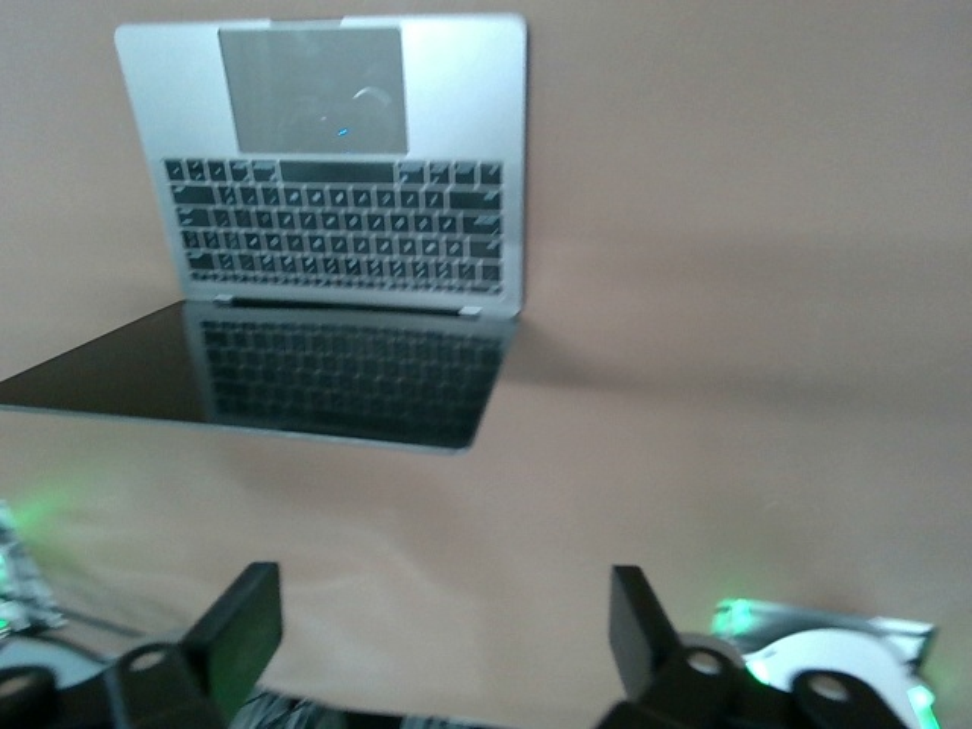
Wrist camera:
(1) Is the keyboard seen at 389,227 more than 60 mm in width?
Solution: Yes.
(2) Tell me the move, in the camera's own directions (left/right, up/down, forward/back), that brings the laptop seen at 336,160 to where the keyboard seen at 389,227 is.
Solution: Right 37 mm, down 47 mm and forward 16 mm.
